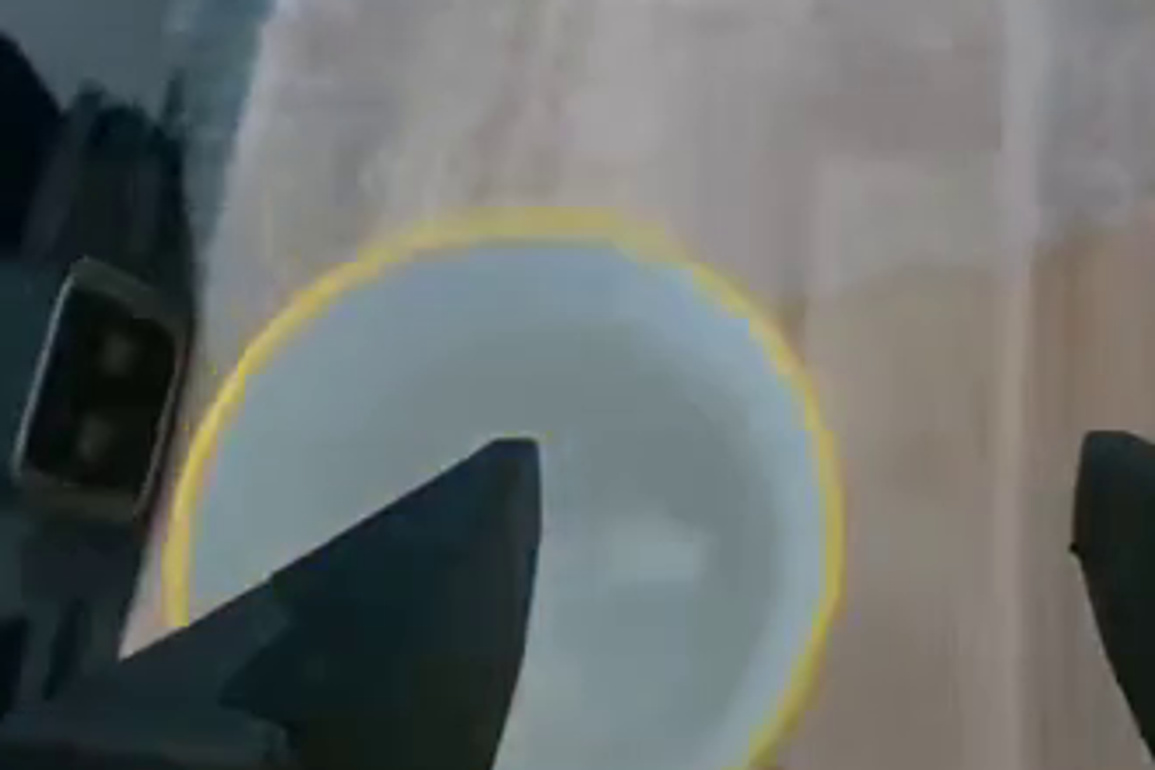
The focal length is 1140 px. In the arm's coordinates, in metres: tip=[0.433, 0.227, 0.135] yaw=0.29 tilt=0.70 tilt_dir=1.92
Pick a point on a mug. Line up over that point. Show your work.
Mug: pixel (677, 435)
Where the gripper would land: (794, 519)
Gap right in the image ≈ -0.015 m
Gap up in the image ≈ 0.012 m
Image right, in the arm's axes = (cos(yaw), sin(yaw)) = (cos(0.29), sin(0.29)) = (0.958, 0.286)
Image up, in the arm's axes = (-sin(yaw), cos(yaw)) = (-0.286, 0.958)
Move = gap right * image right + gap up * image up = -0.015 * (0.958, 0.286) + 0.012 * (-0.286, 0.958) = (-0.018, 0.007) m
Goal = tip + move = (0.433, 0.227) + (-0.018, 0.007) = (0.415, 0.234) m
Distance to move = sqrt((-0.018)^2 + 0.007^2) = 0.019 m
Lined up to begin with (within 0.02 m)? 0.019 < 0.02, so yes
